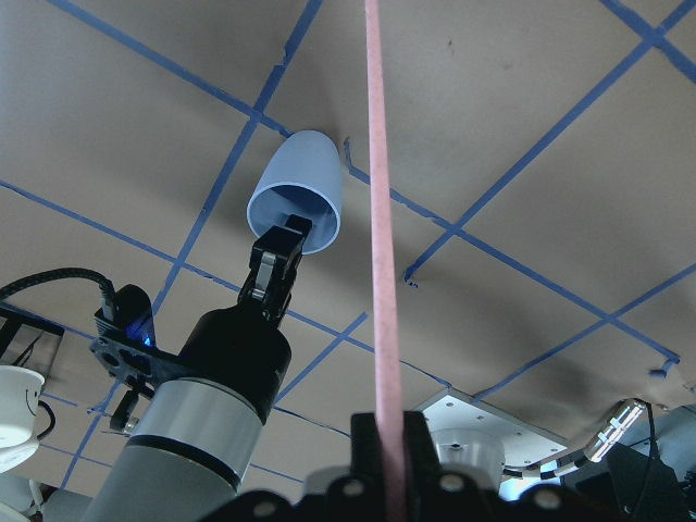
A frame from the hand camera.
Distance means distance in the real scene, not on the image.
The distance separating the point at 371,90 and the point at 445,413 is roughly 0.676 meters.
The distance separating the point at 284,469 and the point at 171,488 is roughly 0.812 meters.
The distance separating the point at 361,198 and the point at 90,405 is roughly 0.689 meters.
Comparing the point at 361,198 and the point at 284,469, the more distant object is the point at 284,469.
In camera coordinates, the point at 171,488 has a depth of 0.266 meters.
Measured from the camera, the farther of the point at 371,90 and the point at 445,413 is the point at 445,413.
